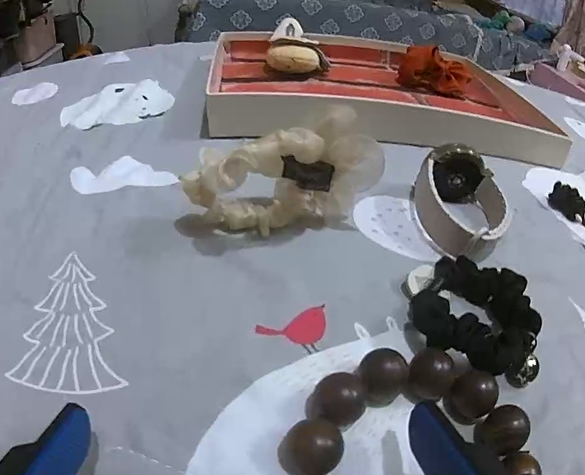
Camera distance of point (48, 250)? Answer: It's roughly 18.0 cm from the lens.
At what distance from the camera does point (415, 47) appear? Answer: Approximately 40.5 cm.
What's the 3D distance point (548, 285) to point (386, 275)? Answer: ~10.5 cm
